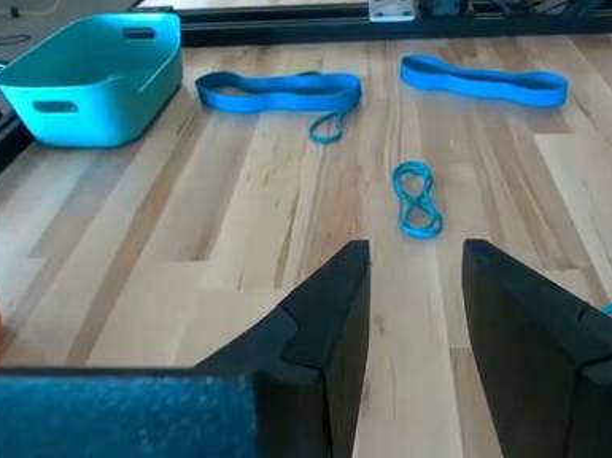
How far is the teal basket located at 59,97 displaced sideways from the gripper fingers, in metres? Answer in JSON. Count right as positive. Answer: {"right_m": -0.240}
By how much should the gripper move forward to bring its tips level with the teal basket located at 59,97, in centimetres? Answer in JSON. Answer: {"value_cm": 26.9}
